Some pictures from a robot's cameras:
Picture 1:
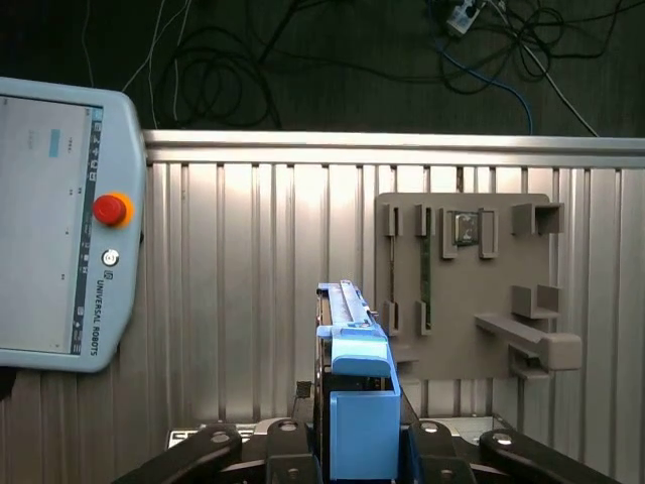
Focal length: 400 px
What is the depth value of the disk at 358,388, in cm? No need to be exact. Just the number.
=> 12
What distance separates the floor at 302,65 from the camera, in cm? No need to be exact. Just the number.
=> 123
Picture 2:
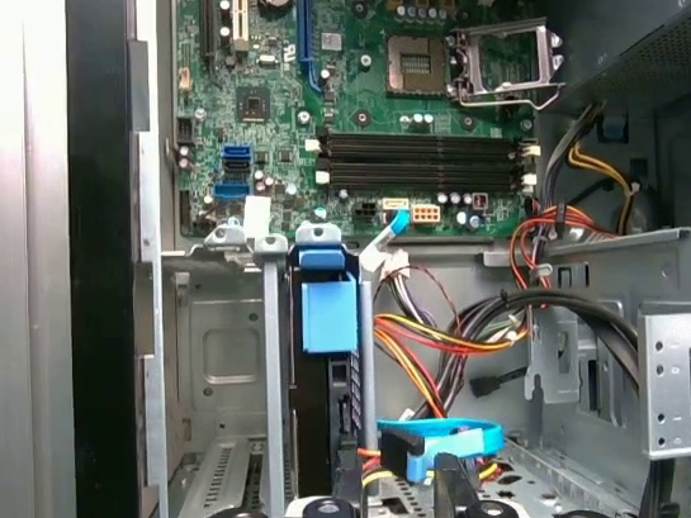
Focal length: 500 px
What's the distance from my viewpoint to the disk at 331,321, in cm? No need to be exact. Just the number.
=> 19
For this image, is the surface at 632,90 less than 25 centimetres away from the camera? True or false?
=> False
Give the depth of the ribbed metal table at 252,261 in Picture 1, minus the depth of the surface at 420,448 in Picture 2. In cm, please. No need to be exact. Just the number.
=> 30
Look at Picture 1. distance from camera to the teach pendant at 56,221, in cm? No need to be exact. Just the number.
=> 41
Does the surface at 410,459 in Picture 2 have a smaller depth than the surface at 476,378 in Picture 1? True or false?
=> True
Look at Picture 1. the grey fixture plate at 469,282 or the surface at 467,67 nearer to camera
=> grey fixture plate at 469,282
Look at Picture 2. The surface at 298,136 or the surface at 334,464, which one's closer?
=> surface at 334,464
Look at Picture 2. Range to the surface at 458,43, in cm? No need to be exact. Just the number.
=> 35
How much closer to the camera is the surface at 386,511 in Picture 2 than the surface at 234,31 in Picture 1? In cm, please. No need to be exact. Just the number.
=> 98
